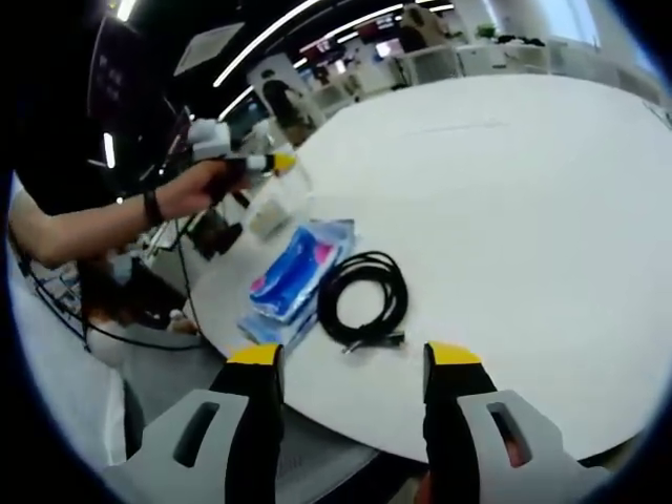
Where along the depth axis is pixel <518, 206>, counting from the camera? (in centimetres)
Pixel <518, 206> sits about 21.5 centimetres away.
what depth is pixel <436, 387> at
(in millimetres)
I'd say 61 millimetres.
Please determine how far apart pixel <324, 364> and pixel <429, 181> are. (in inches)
Around 11.8 inches.
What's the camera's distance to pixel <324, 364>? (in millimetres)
I'd say 213 millimetres.
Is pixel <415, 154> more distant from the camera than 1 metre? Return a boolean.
false
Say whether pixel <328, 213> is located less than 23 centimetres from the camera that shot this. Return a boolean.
false
